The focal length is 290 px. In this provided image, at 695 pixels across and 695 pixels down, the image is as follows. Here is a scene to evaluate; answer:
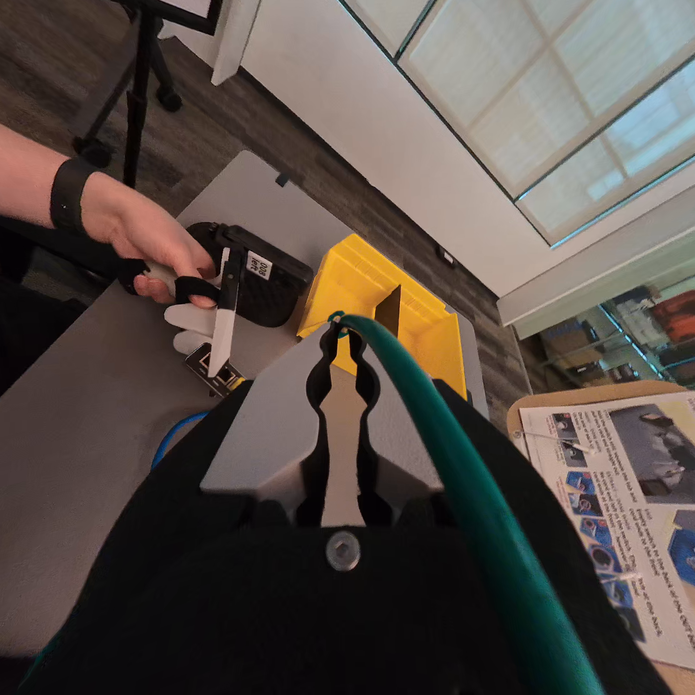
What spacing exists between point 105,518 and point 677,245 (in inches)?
157.41

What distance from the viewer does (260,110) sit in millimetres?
2151

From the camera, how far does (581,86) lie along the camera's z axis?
2099 mm

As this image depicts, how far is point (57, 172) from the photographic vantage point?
0.846 ft

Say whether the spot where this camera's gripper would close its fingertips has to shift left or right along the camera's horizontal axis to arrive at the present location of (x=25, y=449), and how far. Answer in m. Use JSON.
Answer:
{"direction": "left", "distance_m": 0.262}

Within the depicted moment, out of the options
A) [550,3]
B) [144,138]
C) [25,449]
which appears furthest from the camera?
[550,3]

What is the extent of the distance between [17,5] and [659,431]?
2640mm

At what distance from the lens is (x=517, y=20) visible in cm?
189.7

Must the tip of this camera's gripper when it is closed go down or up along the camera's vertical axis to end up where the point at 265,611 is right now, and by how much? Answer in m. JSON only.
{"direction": "down", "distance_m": 0.051}

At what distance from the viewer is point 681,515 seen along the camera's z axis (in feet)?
1.10

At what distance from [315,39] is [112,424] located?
279.2cm

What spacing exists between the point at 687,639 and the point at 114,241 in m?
0.69

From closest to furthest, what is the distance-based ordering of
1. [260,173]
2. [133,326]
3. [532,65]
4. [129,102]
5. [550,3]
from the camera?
1. [133,326]
2. [260,173]
3. [129,102]
4. [550,3]
5. [532,65]

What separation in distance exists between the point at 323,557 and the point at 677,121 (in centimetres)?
370.0

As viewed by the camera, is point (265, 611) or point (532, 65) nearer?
point (265, 611)

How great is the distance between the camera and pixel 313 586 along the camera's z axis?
0.151 feet

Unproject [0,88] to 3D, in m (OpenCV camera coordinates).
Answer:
(-1.295, -0.969, 1.089)

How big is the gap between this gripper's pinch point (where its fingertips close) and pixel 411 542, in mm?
113

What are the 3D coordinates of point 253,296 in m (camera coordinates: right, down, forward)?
(-0.137, -0.074, 0.423)

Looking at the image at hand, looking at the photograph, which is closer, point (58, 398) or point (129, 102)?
point (58, 398)

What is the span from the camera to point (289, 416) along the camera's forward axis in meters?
0.08

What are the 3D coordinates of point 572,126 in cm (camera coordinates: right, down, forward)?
(176.1, -172.4, 227.9)

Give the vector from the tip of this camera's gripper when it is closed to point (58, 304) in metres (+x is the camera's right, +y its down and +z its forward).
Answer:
(-0.428, -0.053, 0.280)

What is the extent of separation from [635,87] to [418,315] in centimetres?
297.6

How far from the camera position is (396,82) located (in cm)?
213.6

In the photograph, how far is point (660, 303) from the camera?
3007mm
